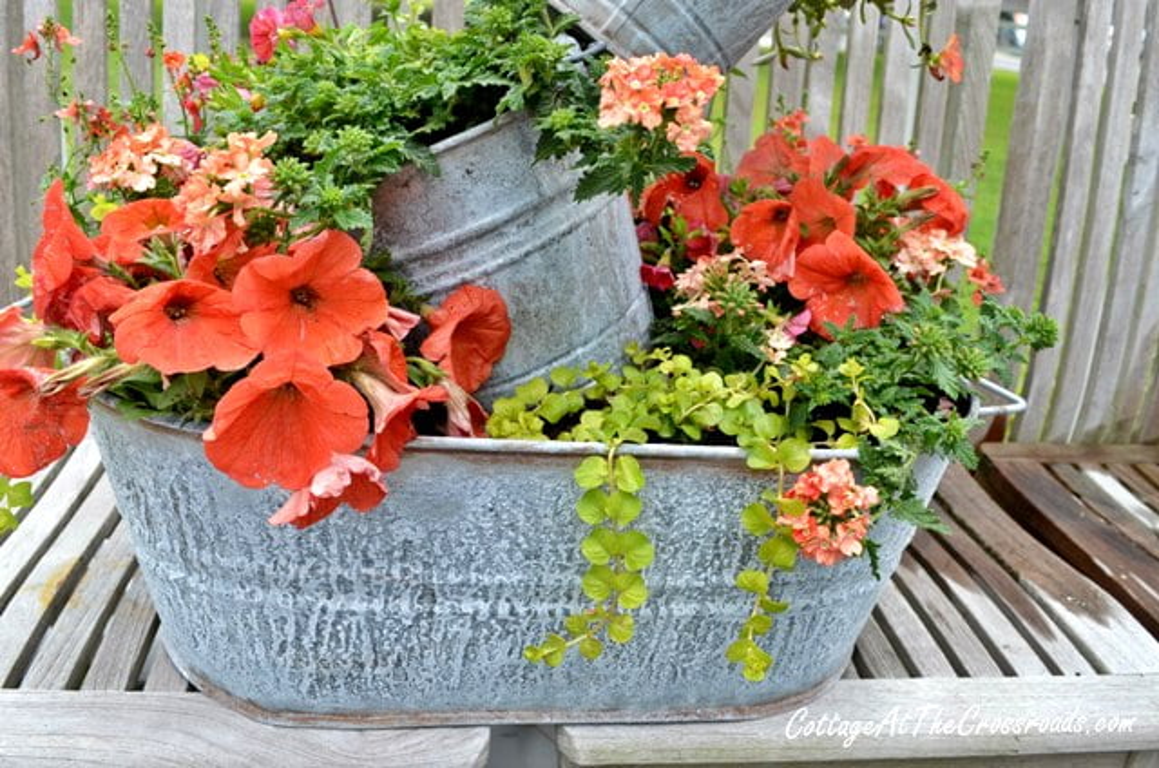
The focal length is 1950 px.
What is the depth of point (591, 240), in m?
1.265
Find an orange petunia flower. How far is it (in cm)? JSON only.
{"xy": [285, 424], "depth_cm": 110.4}
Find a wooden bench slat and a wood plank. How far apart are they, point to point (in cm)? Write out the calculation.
Wooden bench slat: pixel (1053, 584), depth ≈ 157.7 cm
Wood plank: pixel (1016, 602), depth ≈ 152.9 cm
Difference across the image ≈ 4.1 cm
Depth difference = 157.7 - 152.9 = 4.8 cm
Total distance = √(difference across the image² + depth difference²) = √(4.1² + 4.8²) = 6.3 cm
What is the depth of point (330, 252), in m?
1.126
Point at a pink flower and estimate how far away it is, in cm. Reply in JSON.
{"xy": [334, 491], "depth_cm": 107.4}
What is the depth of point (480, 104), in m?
1.244
